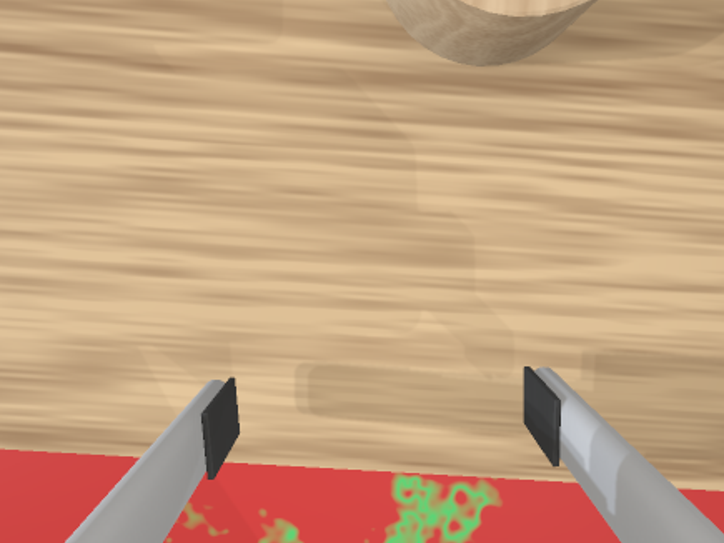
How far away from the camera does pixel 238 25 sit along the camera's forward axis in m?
0.138

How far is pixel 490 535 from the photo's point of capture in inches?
6.07

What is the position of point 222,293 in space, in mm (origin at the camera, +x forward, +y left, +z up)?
(147, 40, -6)

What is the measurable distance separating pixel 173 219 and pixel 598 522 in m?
0.155

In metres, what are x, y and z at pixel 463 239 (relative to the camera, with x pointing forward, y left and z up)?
(0.144, -0.029, 0.009)

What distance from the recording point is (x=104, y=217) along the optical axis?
5.69 inches

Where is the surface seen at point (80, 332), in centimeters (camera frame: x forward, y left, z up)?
(14.8, 8.0, -1.7)

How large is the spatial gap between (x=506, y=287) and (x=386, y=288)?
0.112 ft

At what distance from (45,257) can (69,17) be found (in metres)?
0.064

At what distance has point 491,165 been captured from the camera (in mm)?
142

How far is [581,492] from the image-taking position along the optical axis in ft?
0.500

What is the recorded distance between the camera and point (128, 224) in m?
0.145

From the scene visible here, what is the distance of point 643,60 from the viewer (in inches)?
5.44

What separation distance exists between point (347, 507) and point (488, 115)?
0.397 ft

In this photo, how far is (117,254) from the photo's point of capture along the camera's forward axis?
14.6 cm

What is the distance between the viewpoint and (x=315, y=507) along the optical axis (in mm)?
154

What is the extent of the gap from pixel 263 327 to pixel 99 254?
0.050 meters
